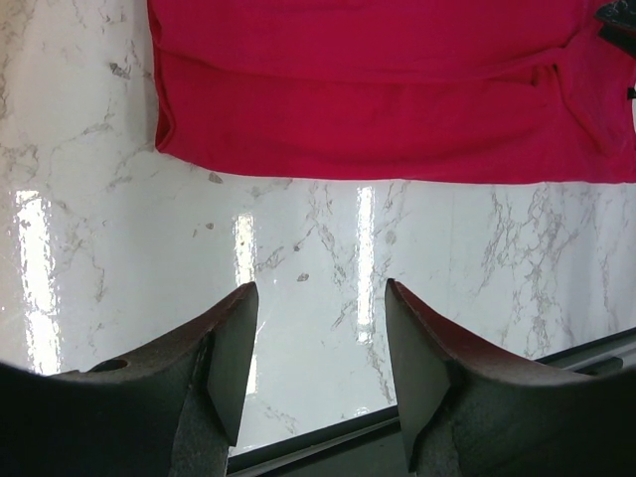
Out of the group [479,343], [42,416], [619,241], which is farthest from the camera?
[619,241]

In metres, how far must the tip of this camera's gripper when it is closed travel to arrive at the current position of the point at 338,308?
0.194

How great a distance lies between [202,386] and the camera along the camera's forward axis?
3.18 inches

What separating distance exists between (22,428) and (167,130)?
23.6 cm

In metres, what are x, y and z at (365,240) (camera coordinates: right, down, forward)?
(0.037, 0.001, 0.344)

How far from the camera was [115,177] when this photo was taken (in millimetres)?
244

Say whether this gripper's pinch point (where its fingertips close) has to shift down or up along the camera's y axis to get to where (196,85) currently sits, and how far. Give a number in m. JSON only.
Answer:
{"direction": "up", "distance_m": 0.120}

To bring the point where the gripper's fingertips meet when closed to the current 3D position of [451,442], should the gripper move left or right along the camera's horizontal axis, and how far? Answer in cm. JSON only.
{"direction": "right", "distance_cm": 2.6}

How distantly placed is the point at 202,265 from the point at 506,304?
13.92 inches

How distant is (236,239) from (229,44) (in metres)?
0.135

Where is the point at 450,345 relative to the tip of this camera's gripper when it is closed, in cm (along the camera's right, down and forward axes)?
(2.9, 0.4, -6.5)

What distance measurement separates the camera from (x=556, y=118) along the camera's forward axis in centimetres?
44.8

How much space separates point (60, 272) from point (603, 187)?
2.070 feet

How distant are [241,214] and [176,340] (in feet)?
0.672

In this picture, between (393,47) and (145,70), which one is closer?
(145,70)

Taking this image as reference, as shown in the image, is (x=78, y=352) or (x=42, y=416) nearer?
(x=42, y=416)

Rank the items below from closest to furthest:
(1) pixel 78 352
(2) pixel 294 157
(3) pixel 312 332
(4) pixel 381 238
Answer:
(1) pixel 78 352
(2) pixel 294 157
(3) pixel 312 332
(4) pixel 381 238

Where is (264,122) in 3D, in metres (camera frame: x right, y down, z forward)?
(-0.042, -0.085, 0.282)

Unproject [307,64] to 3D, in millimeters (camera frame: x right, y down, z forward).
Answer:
(-12, -133, 293)

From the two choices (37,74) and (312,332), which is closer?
(37,74)

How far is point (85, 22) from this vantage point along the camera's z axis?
22.7 centimetres

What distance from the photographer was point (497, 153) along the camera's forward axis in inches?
15.78

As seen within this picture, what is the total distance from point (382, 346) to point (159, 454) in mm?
321

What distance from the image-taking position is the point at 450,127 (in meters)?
0.369

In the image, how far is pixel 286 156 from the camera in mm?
293

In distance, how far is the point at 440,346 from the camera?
0.084 m

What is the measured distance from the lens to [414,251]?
374mm
